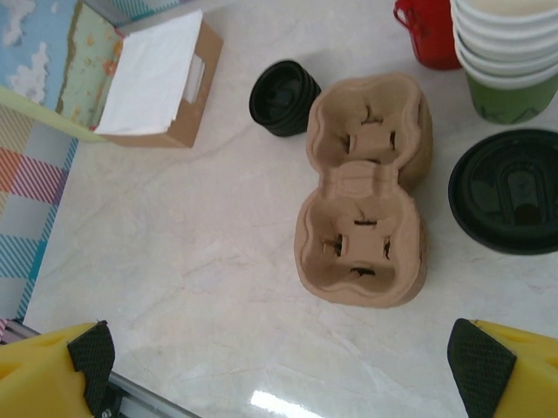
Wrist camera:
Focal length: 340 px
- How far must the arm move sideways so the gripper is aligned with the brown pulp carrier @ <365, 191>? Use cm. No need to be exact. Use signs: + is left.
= -8
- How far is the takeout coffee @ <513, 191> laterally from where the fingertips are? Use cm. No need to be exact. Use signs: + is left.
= -16
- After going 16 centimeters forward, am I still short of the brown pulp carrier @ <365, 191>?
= Yes.
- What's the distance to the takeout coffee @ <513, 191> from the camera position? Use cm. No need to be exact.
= 23
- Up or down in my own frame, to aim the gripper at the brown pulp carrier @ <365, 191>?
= down
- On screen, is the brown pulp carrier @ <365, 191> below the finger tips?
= No.
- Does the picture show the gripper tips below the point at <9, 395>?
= No.
